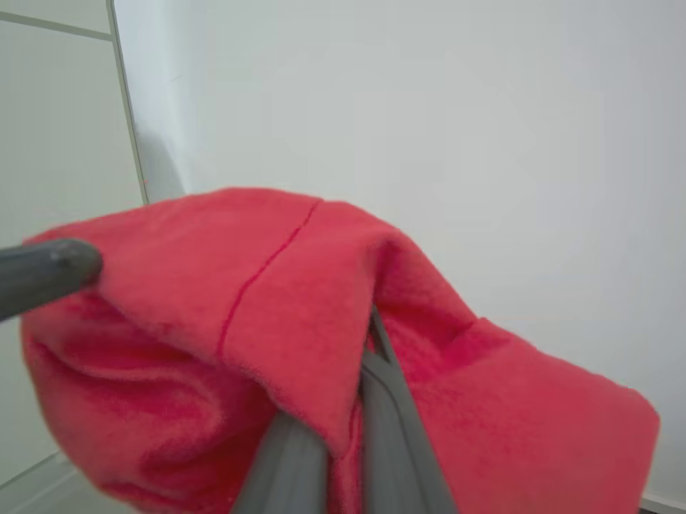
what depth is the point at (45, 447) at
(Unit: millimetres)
649 mm
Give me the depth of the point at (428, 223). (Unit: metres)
0.631 m
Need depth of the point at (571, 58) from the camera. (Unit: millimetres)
461 mm
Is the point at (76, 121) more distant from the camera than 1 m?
no
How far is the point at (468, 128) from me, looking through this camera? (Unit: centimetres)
55.6 cm
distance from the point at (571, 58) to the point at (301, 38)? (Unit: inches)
18.1 in
